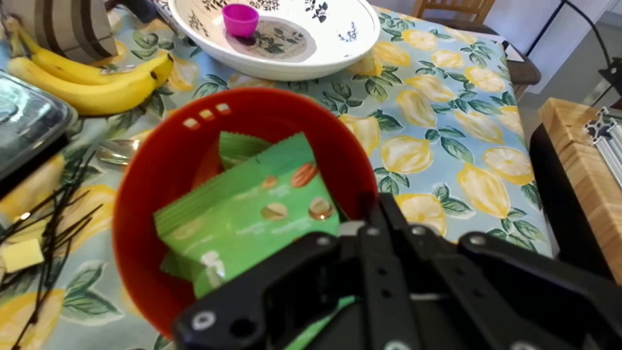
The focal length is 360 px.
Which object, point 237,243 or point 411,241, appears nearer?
point 411,241

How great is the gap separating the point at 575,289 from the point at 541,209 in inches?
17.77

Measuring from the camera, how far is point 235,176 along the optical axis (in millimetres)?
158

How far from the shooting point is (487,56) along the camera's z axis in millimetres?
731

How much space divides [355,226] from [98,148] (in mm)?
354

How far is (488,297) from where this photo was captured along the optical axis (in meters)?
0.09

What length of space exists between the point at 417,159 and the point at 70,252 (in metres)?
0.42

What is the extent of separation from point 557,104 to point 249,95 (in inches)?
21.88

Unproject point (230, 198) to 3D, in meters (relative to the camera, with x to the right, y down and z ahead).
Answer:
(-0.035, 0.010, 0.156)

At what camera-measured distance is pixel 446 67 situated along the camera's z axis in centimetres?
67.3

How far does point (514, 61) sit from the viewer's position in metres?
1.36

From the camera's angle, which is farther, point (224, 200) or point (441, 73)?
point (441, 73)

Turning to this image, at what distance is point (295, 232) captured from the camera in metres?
0.14

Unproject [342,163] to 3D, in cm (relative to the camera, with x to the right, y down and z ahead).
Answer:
(1.6, -0.6, 17.8)

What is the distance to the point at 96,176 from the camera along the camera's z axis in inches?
14.92

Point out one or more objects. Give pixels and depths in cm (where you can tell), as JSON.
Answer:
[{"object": "patterned white bowl", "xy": [340, 53]}, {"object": "lemon-print cloth", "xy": [433, 141], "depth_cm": 52.9}, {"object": "pink cup", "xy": [241, 20], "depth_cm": 59.1}, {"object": "red bowl", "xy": [146, 234], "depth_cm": 15.8}, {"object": "lidded tray", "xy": [29, 117], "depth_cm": 35.5}, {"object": "spoon", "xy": [117, 150], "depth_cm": 39.1}]

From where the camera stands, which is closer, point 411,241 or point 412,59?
point 411,241

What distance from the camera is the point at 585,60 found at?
2.35m
